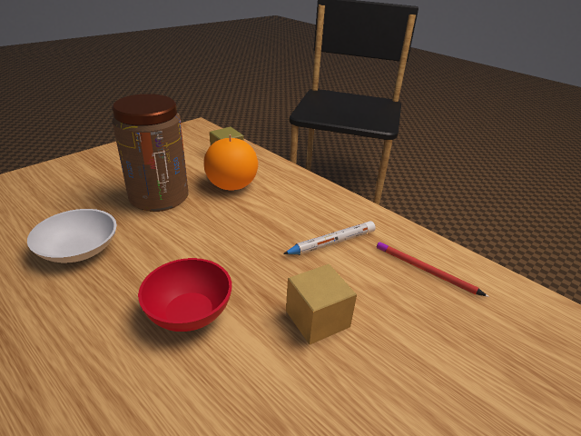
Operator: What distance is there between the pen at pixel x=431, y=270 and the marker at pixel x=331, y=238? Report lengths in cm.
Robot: 12.9
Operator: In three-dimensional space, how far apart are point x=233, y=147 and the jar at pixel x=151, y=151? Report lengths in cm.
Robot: 12.1
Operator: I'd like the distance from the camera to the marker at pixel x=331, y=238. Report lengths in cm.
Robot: 53.3
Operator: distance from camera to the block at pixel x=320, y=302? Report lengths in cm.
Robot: 39.0
